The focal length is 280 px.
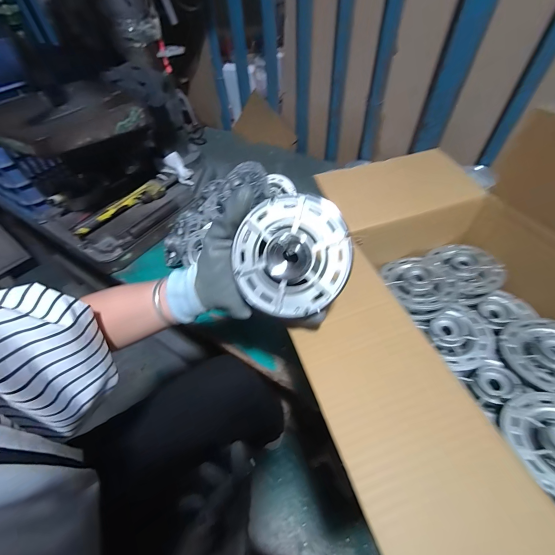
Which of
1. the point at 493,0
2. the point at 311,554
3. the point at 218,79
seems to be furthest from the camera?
the point at 218,79

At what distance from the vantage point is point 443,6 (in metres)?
0.64

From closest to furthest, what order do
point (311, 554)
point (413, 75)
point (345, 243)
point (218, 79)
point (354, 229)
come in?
point (345, 243), point (354, 229), point (413, 75), point (311, 554), point (218, 79)

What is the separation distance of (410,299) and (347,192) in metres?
0.19

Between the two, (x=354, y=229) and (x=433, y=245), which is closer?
(x=354, y=229)

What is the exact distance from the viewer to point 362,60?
0.75 metres

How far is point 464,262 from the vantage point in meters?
0.45

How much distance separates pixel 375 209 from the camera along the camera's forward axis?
1.370ft

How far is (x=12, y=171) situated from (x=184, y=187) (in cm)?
42.1

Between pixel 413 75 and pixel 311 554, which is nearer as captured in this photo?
pixel 413 75

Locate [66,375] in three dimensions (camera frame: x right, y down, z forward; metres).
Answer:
(-0.203, 0.094, 0.268)

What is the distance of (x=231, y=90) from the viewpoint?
3.501 feet

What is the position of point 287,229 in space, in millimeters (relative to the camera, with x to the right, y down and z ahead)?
(9, -43, 251)

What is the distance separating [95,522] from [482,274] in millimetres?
594

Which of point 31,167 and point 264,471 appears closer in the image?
point 31,167

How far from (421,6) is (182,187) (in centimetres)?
72.3

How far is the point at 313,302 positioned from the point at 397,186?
30.4cm

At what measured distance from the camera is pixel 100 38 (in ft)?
3.16

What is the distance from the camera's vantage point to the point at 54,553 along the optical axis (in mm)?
231

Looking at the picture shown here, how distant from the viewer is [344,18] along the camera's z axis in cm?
73.4

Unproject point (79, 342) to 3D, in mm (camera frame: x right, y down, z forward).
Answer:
(-196, 64, 275)

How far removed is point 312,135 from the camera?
3.149 feet

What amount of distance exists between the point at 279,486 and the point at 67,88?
4.219 ft
